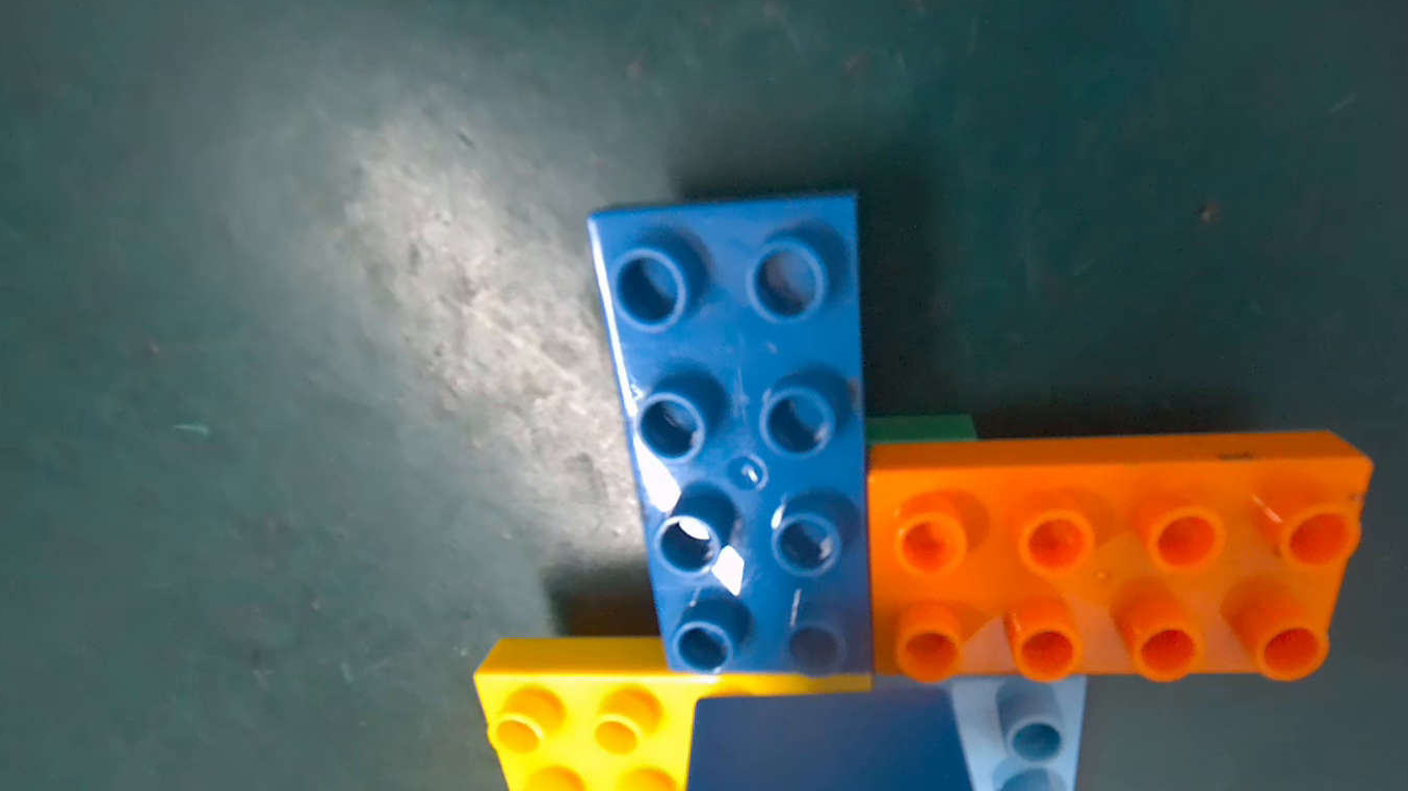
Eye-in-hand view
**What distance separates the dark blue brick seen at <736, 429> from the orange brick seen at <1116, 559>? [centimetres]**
Roughly 5.6 centimetres.

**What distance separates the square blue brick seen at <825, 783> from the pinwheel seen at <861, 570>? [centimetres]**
Roughly 2.9 centimetres.

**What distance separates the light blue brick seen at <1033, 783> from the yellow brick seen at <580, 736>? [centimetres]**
Roughly 7.6 centimetres.

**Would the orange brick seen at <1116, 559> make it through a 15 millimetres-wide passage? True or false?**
False.

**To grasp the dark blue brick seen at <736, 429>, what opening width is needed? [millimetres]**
Roughly 32 millimetres.

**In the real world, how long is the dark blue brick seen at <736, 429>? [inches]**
Roughly 2.5 inches.

